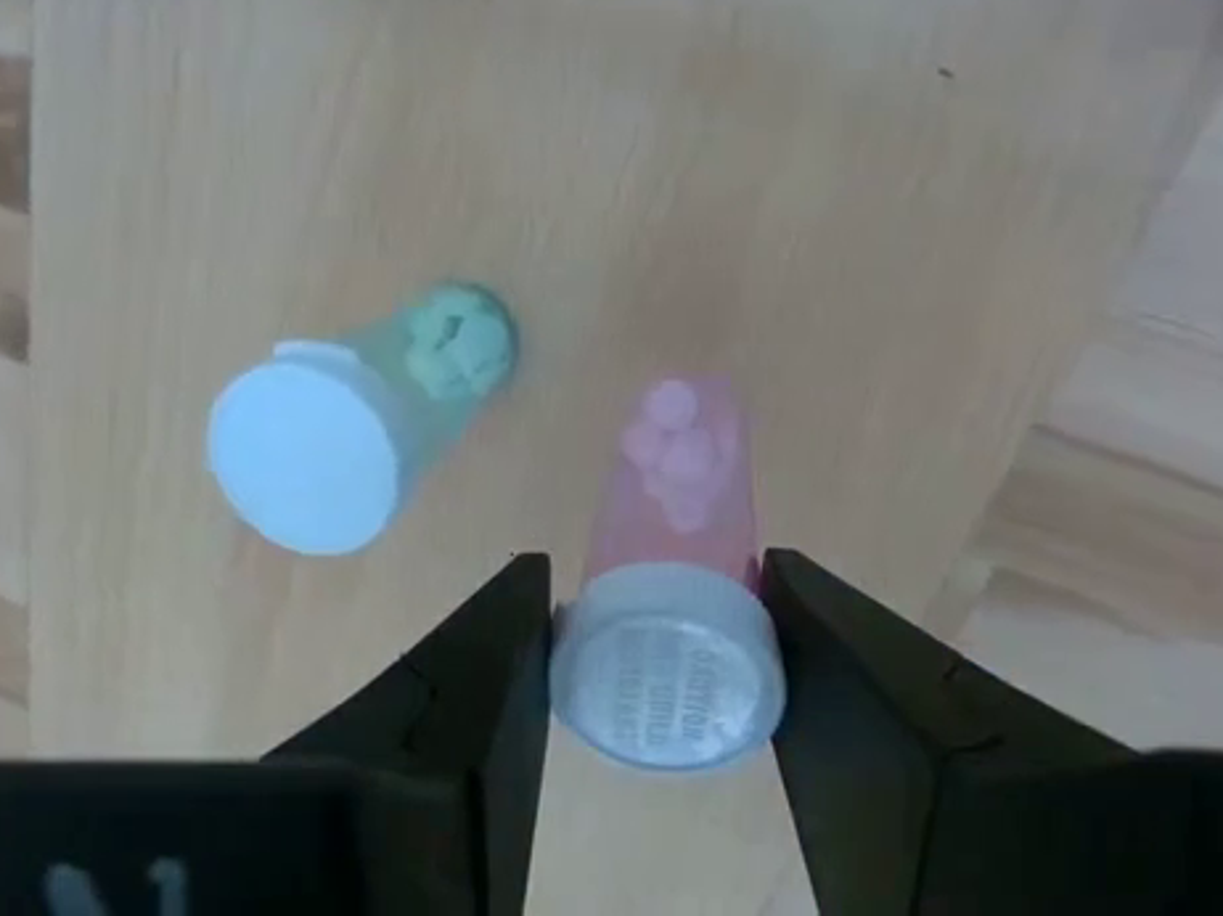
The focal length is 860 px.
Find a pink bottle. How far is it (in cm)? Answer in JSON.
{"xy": [676, 530], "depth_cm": 10.0}
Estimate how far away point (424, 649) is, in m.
0.078
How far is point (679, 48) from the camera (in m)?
0.138
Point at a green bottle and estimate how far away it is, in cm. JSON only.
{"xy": [350, 422], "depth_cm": 10.4}
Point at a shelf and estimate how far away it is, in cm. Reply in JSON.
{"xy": [821, 205], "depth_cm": 14.2}
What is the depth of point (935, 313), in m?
0.145
